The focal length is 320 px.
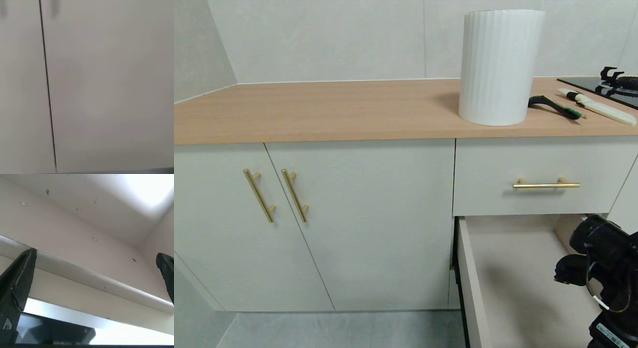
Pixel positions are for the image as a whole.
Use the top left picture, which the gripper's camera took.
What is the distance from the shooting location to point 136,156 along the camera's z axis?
0.73m

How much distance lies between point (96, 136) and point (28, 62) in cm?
23.0

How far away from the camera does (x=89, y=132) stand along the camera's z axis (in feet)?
2.18

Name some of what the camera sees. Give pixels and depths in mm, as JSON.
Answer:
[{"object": "cabinet doors", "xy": [151, 32], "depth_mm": 537}]

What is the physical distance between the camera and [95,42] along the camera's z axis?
1.756 feet

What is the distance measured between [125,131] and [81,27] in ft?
0.85

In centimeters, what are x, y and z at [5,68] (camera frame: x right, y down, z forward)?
(-14.1, -3.0, 54.5)

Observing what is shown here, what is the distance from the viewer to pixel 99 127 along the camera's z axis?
0.66 meters

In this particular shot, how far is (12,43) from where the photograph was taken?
1.698 ft

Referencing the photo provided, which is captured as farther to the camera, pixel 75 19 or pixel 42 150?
pixel 42 150

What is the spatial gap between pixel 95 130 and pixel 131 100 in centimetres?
10.3

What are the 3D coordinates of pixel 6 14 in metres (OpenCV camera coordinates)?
(-0.123, -0.109, 0.487)

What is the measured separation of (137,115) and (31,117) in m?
0.21

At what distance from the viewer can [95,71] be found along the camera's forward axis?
1.874 ft

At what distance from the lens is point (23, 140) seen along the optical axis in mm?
657

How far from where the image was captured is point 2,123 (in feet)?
2.04

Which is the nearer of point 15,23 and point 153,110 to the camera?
point 15,23

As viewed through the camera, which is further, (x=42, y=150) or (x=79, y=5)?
(x=42, y=150)
